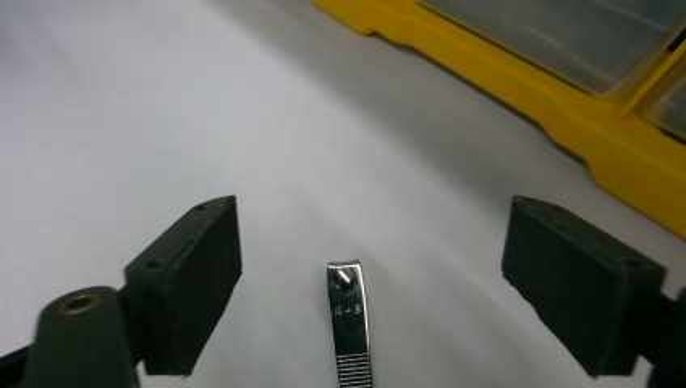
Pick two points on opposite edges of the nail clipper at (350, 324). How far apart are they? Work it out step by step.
Actual span: about 1.1 cm
Edges: (332, 327), (366, 323)
Span in the image = sqrt((366 - 332)^2 + (327 - 323)^2) = 34 px
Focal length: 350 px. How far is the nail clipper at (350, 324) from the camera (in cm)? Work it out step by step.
Depth = focal length * actual span / span in the image = 350 * 1.1 / 34 = 11.3 cm
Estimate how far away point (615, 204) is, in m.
0.138
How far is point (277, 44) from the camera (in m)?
0.201
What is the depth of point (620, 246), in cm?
6.7
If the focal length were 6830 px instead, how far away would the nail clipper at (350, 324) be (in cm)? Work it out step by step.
Depth = focal length * actual span / span in the image = 6830 * 1.1 / 34 = 221.0 cm
